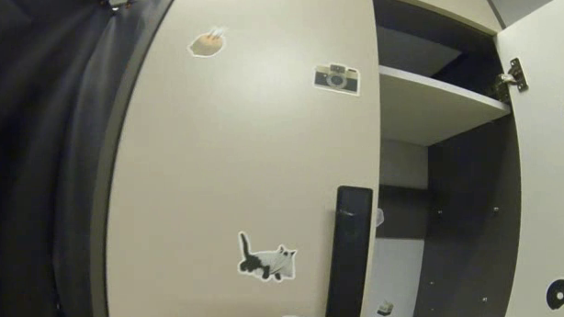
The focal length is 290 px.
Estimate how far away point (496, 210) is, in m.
0.36
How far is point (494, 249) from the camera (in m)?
0.36
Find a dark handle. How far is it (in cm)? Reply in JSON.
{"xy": [355, 197], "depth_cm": 21.6}
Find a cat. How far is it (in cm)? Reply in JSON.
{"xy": [273, 264], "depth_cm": 24.0}
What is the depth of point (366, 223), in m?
0.22
